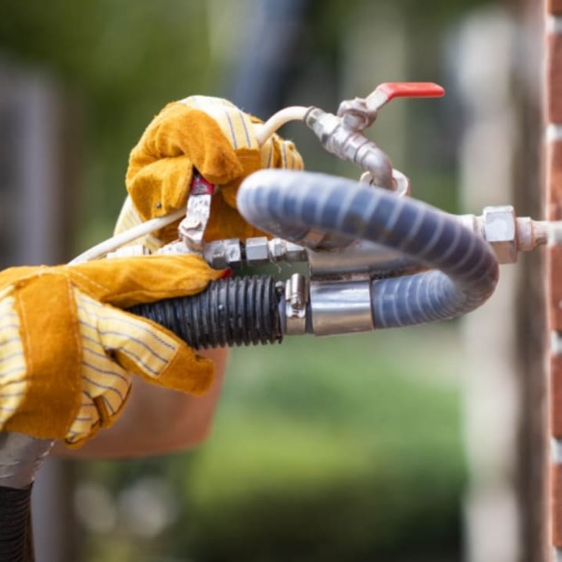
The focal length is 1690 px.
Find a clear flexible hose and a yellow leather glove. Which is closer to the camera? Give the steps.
Clear flexible hose: at (384, 228), depth ≈ 81.4 cm
Yellow leather glove: at (205, 153), depth ≈ 92.0 cm
Comparison: 81.4 < 92.0
Answer: clear flexible hose
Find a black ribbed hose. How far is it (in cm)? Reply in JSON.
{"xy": [221, 313], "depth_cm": 91.5}
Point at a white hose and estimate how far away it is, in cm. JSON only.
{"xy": [128, 236], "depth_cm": 95.4}
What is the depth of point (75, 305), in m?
0.88
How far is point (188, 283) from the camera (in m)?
0.91
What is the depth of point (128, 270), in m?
0.91
